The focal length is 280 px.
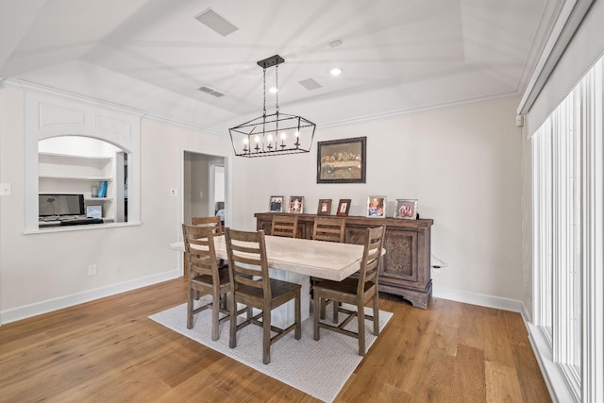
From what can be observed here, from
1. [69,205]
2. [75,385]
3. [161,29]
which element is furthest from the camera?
[69,205]

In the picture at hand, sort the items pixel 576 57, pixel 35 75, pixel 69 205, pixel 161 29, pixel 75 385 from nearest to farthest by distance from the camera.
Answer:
pixel 576 57 → pixel 75 385 → pixel 161 29 → pixel 35 75 → pixel 69 205

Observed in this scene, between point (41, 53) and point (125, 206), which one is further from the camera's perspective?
point (125, 206)

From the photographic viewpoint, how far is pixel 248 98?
3863 millimetres

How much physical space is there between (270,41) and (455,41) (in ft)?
5.20

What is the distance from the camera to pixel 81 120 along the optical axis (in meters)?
3.25

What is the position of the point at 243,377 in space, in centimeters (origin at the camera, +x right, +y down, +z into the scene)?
(-41, 124, 199)

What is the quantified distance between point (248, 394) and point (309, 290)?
4.20ft

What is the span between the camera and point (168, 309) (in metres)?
3.15

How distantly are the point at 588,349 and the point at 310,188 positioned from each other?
3572 mm

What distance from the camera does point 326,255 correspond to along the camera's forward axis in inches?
95.7

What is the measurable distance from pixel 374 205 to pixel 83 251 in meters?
3.63

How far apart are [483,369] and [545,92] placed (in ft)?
6.80

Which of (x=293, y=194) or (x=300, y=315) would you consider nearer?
(x=300, y=315)

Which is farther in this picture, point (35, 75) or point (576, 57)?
point (35, 75)

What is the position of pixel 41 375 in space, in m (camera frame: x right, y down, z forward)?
(-1.85, 1.23, 2.00)

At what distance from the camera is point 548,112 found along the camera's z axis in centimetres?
196

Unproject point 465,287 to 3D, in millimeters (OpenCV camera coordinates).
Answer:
(1965, 1031, 3385)

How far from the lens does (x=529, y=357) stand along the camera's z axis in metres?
2.23

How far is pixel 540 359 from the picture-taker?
6.84 feet

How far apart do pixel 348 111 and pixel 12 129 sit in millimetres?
3750

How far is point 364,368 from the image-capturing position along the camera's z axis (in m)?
2.09

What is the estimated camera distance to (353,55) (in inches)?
105
